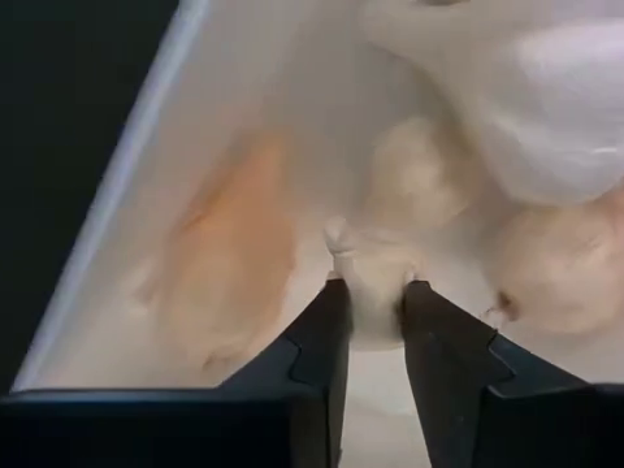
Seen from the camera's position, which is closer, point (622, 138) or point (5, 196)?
point (622, 138)

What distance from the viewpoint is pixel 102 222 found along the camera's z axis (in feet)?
0.505

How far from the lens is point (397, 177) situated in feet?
0.402

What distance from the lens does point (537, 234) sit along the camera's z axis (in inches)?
4.72

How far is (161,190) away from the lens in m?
0.148

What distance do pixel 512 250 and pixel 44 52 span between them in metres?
0.155

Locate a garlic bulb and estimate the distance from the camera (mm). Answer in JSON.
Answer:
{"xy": [373, 281], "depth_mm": 108}

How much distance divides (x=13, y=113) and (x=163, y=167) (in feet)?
0.160

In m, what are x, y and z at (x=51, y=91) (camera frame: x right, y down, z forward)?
(-0.081, -0.045, 0.138)

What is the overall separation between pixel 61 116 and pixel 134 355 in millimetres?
95

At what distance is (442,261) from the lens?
14.3 cm

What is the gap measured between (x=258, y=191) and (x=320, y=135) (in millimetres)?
28

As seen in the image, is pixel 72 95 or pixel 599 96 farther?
pixel 72 95

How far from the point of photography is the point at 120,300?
0.167 metres

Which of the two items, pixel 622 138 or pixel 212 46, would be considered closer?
pixel 622 138

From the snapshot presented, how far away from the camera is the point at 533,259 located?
0.119 meters

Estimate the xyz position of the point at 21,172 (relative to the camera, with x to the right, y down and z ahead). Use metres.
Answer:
(-0.098, -0.021, 0.151)

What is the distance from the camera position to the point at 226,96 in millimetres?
134
